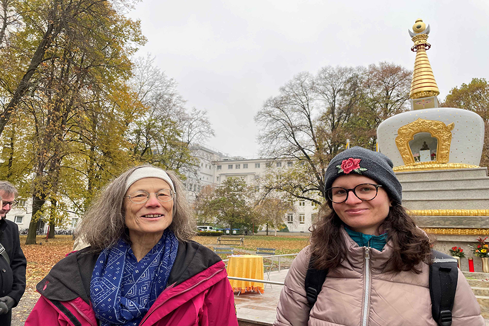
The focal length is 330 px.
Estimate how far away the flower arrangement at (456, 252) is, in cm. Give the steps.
Edge pixels: (449, 250), (464, 253)
Actual size ≈ 35.0 cm
Size in the image = √((464 − 449)² + (253 − 250)²) = 15 px
Distance = focal length × actual size / size in the image = 330 × 35.0 / 15 = 770.0 cm
